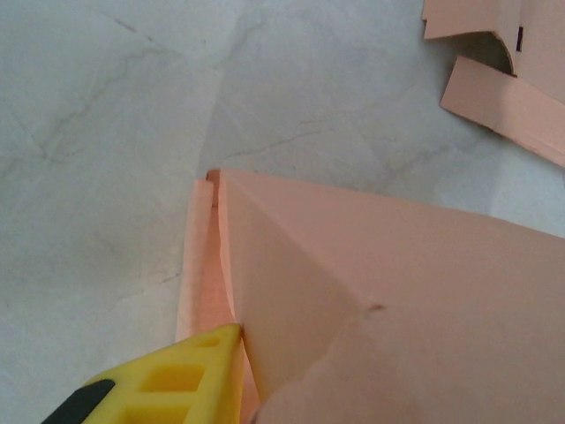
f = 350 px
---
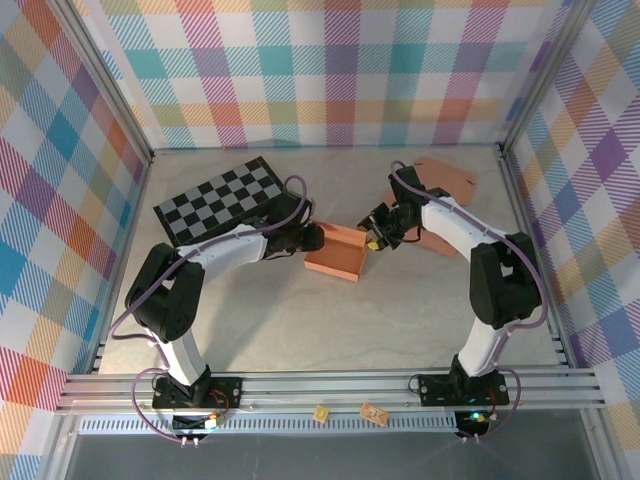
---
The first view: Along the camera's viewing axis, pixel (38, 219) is 5.4 inches out.
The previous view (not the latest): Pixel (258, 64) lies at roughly 7.0 inches from the camera.
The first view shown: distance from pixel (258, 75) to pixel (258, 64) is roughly 0.2 inches
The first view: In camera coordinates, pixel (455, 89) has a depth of 8.8 inches.
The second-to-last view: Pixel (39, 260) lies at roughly 5.4 inches from the camera.
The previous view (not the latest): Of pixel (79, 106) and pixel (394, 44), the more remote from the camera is pixel (394, 44).
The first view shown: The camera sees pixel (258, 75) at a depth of 7.0 inches.
